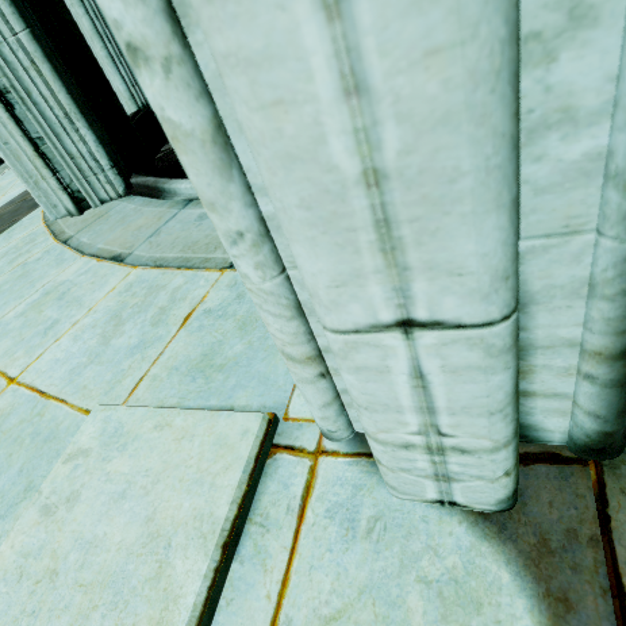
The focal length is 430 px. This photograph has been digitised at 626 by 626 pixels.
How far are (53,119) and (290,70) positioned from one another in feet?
12.2

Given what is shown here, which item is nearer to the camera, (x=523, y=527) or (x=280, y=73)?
(x=280, y=73)

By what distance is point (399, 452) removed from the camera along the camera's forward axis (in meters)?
0.92

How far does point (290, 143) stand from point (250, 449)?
95 cm

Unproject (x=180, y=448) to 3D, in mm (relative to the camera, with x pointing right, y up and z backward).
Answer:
(-423, -431, -1314)

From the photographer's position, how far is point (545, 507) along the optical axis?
98cm

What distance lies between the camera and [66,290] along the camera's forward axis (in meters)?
2.66

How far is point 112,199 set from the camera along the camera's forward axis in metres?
3.75

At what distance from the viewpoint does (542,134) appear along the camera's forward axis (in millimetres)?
627

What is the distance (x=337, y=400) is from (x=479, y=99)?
84cm

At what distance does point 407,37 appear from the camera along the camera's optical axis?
1.36ft

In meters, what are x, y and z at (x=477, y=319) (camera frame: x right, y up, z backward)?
(0.22, -0.01, -0.62)

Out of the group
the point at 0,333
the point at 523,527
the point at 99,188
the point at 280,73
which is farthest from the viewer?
the point at 99,188

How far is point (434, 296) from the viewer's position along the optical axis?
0.61 meters

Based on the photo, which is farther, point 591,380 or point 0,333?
point 0,333

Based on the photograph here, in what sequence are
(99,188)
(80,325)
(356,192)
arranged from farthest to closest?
(99,188)
(80,325)
(356,192)

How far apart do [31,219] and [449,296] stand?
4819mm

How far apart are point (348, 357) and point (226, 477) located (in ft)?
2.17

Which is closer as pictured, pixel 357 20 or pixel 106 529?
pixel 357 20

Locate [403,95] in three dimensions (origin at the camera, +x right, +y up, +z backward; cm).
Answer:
(9, 21, -45)

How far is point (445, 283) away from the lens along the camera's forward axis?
1.94 ft

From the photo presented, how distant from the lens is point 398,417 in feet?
2.72

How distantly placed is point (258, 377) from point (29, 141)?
3.15 meters
